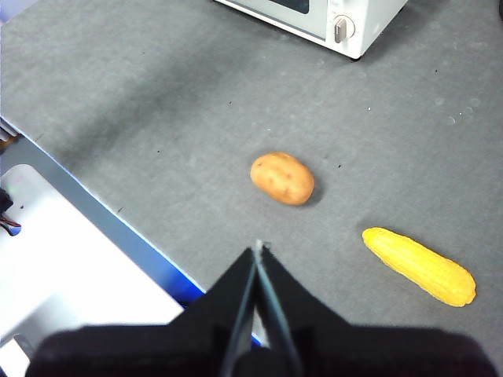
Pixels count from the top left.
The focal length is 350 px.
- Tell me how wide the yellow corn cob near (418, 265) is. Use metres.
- 0.043 m.
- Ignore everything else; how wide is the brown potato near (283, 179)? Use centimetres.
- 6.1 cm.
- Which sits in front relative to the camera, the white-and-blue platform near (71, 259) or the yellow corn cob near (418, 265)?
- The yellow corn cob.
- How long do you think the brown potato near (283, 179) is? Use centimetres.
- 9.0 cm.
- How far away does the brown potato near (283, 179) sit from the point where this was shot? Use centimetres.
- 45.9 cm.
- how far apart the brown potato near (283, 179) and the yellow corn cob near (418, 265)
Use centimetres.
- 18.7 cm.
